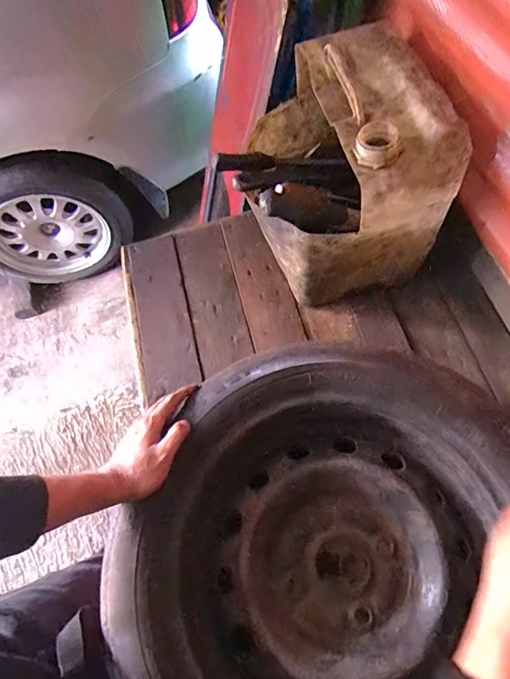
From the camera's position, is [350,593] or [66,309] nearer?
[350,593]

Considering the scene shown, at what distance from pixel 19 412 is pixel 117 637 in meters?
1.19

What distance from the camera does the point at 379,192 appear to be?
56.2 centimetres

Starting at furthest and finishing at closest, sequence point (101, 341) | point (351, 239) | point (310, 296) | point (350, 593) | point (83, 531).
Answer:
point (101, 341) > point (83, 531) > point (310, 296) > point (351, 239) > point (350, 593)

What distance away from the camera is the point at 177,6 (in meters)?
1.16

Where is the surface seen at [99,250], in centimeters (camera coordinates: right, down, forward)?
(-58.7, -33.4, 167.4)

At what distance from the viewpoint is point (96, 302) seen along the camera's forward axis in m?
1.68

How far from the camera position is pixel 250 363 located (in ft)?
1.91

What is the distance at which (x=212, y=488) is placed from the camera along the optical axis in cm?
54.5

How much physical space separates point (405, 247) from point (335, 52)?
11.52 inches

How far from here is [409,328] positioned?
76.3 cm

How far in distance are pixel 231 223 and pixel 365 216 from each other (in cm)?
36.2

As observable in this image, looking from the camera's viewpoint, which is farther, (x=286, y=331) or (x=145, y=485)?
(x=286, y=331)

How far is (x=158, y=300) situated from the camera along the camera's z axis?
0.84 meters

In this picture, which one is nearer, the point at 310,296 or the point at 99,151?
the point at 310,296

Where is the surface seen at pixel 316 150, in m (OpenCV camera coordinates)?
(0.107, -0.329, 0.772)

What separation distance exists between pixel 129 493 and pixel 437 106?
1.947 feet

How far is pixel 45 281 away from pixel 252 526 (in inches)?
58.83

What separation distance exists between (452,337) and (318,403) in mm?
333

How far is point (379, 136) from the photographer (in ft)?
1.82

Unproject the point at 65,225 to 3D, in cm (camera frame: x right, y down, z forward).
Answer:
(-64.9, -38.9, 152.5)

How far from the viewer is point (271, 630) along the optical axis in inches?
19.30

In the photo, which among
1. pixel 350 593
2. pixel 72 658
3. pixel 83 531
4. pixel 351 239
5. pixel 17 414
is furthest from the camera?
pixel 17 414
